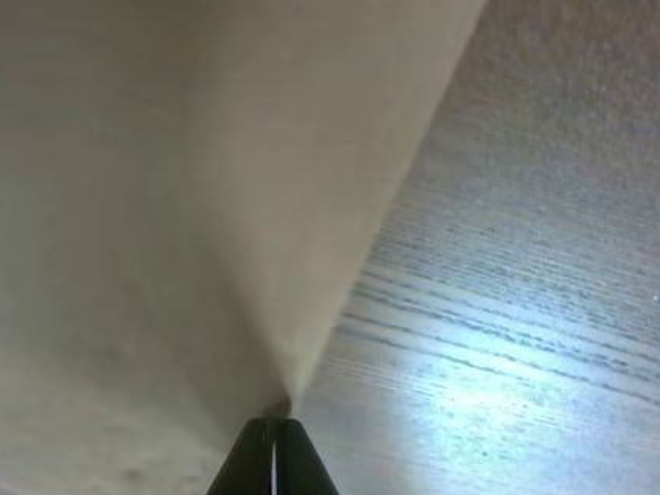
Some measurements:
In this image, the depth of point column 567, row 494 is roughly 27.8 centimeters.
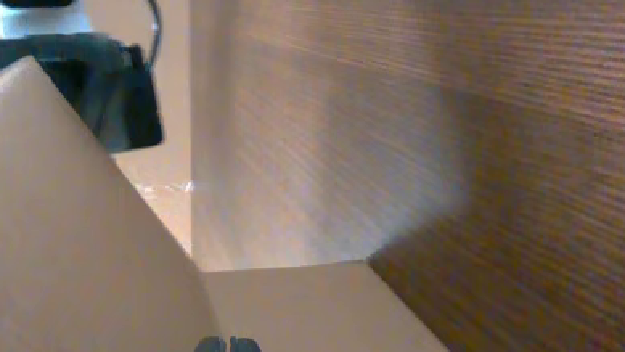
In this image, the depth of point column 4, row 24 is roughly 26.7 centimeters.
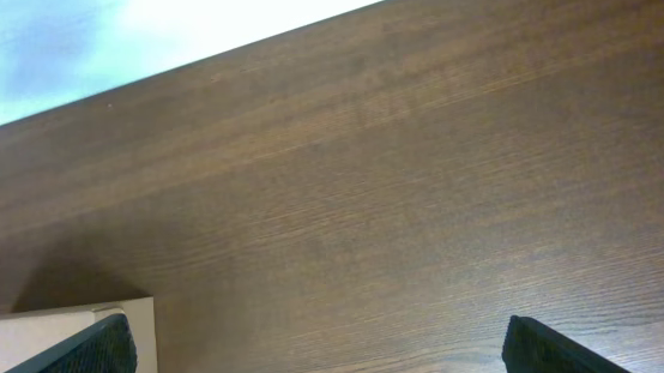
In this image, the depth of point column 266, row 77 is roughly 47.2 centimeters.
